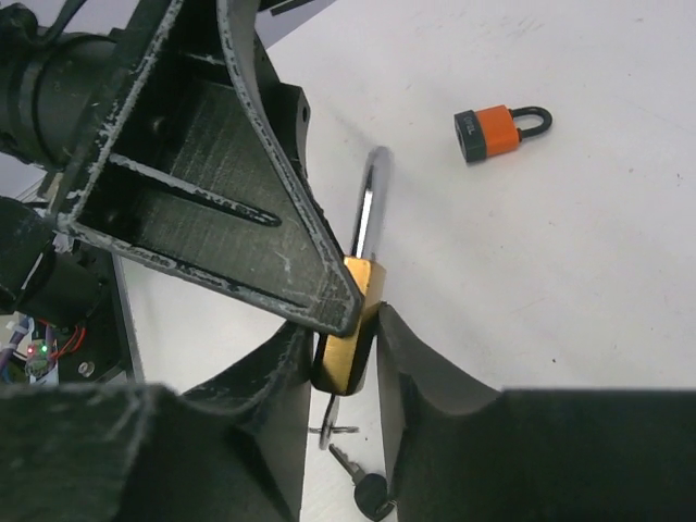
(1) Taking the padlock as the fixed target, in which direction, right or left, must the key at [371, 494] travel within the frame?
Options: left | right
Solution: right
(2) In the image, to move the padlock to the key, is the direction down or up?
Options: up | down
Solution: down
